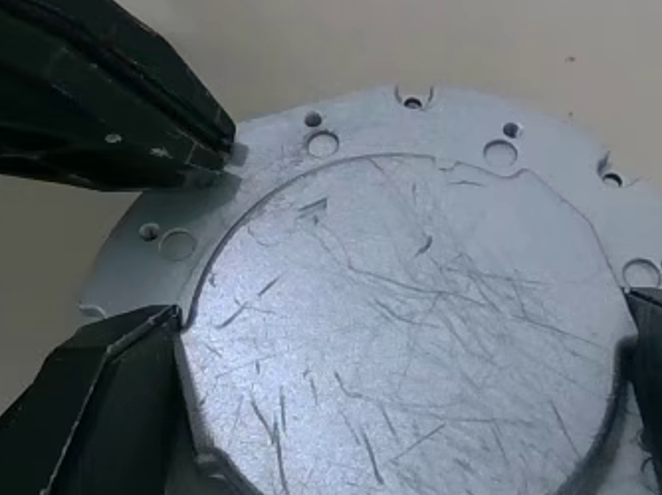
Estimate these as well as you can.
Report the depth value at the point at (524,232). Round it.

I'd estimate 4 inches.

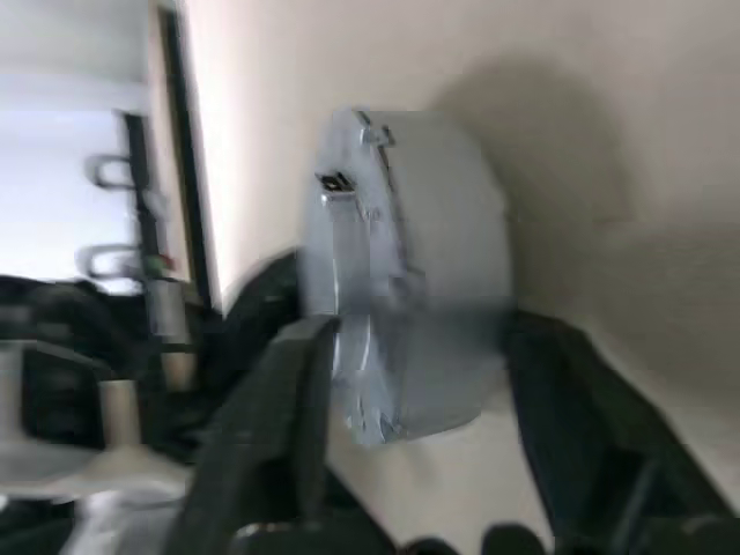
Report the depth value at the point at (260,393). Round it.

I'd estimate 3 inches.

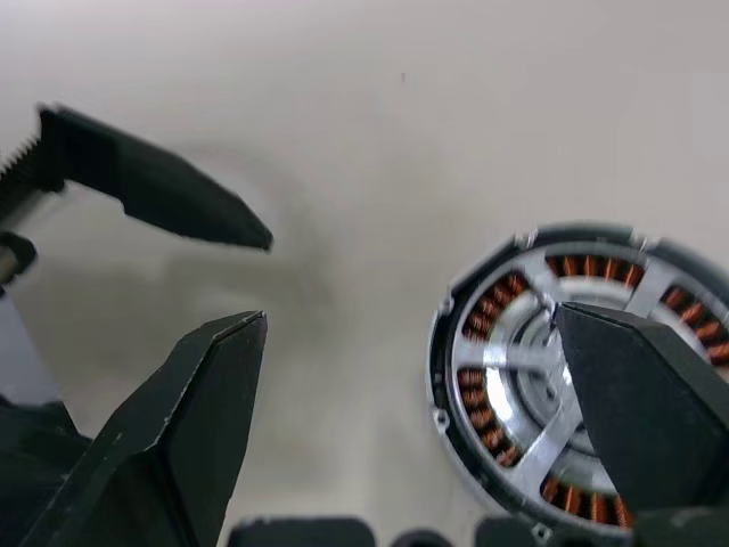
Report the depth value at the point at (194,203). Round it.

I'd estimate 6 inches.

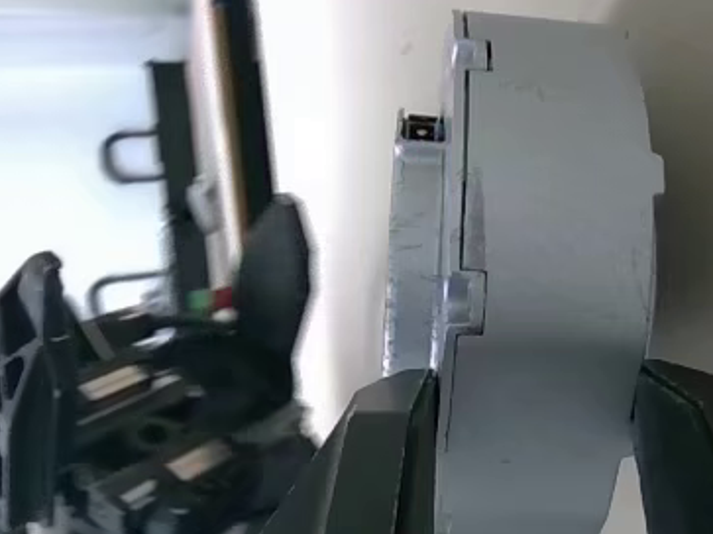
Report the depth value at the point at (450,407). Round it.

I'd estimate 4 inches.

